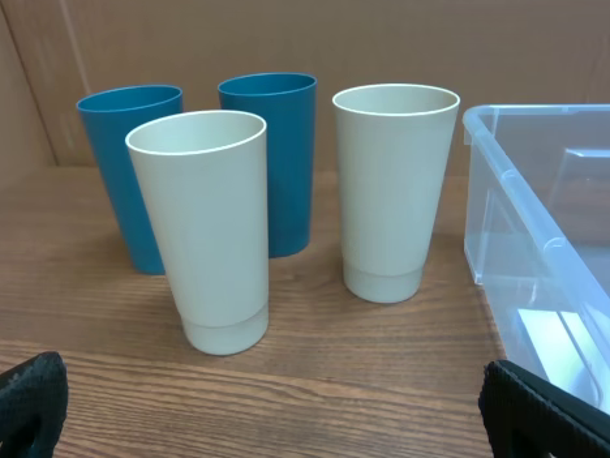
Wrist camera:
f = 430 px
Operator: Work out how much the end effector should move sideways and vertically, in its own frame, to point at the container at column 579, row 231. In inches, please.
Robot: Right: 11.5 inches, down: 4.4 inches.
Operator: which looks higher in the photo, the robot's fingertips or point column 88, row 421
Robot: The robot's fingertips.
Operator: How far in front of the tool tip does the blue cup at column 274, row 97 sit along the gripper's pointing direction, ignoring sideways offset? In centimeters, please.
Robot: About 28.6 centimeters.
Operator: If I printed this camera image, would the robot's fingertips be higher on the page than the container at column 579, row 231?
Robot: No.
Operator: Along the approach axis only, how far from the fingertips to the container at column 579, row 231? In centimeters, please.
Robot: About 29.1 centimeters.
